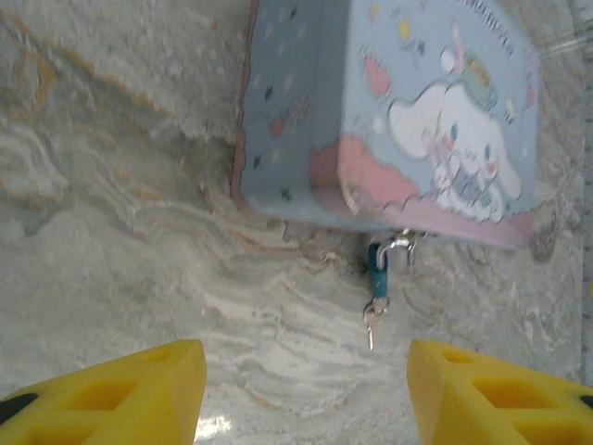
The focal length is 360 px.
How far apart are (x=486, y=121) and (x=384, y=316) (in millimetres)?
137

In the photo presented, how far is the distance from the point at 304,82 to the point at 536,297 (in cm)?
44.0

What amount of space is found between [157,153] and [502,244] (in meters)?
0.180

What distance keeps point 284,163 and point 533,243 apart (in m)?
0.415

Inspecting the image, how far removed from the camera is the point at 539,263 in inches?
17.65

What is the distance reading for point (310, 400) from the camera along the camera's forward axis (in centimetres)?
20.5

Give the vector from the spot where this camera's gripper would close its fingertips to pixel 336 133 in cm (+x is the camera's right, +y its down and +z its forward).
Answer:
(1.0, -6.4, 2.5)

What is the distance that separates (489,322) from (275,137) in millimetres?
313

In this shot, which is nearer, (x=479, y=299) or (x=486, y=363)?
(x=486, y=363)

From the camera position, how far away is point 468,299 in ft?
1.070

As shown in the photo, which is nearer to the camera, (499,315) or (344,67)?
(344,67)

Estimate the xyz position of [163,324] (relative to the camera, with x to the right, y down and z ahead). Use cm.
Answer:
(-5.8, 4.3, 15.3)

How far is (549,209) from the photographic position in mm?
478

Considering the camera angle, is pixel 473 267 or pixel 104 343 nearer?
pixel 104 343

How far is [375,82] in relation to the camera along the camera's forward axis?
0.128 metres

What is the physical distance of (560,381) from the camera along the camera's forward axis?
6.8cm

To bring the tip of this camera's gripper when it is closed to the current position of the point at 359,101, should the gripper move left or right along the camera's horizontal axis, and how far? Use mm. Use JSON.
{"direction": "right", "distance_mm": 18}

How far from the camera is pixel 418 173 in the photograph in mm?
145

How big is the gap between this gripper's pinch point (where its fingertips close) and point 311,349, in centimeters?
11.8

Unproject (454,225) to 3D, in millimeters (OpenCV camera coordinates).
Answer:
(69, 1, 162)

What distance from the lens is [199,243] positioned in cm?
16.4

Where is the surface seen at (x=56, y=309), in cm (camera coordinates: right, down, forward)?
(-8.7, 3.1, 12.8)

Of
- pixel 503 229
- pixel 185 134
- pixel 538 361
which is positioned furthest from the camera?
pixel 538 361

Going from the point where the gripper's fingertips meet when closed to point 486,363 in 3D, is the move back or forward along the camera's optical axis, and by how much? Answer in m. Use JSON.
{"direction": "back", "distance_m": 0.018}

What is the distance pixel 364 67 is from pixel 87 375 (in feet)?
0.387

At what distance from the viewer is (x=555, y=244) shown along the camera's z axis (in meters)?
0.490

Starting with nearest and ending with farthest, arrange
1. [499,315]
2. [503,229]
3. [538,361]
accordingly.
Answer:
[503,229] → [499,315] → [538,361]
